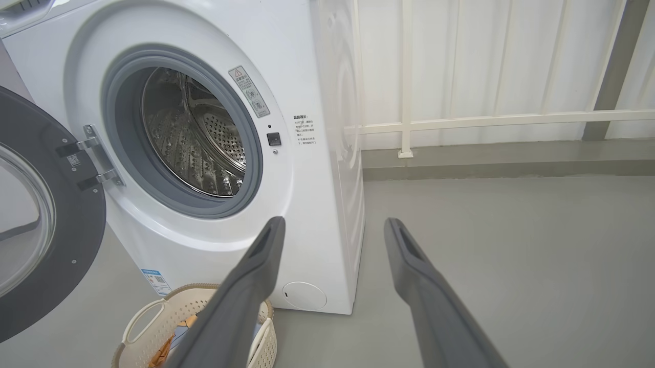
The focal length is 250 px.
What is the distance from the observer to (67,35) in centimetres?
37.9

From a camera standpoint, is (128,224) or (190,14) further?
(128,224)

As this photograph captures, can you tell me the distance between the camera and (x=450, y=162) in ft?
3.565

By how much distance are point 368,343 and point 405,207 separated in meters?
0.532

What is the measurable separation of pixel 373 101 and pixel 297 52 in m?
0.861

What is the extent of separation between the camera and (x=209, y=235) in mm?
557

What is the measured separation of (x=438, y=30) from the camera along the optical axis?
0.960 m

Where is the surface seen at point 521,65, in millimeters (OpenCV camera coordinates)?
(771, -470, 949)

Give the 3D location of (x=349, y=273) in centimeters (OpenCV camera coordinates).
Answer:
(5.3, 19.2, 54.4)

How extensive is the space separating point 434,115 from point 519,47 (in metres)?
0.385

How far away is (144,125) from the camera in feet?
1.747

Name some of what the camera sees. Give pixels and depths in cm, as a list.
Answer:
- white railing (486,119): 104.3 cm

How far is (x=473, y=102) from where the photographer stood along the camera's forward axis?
105.3 cm

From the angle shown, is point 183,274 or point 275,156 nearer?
point 275,156

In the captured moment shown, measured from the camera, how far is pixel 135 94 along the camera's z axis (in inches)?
18.83

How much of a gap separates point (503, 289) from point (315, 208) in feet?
1.701

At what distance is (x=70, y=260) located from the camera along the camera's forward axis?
0.463 metres

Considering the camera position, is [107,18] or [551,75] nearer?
[107,18]
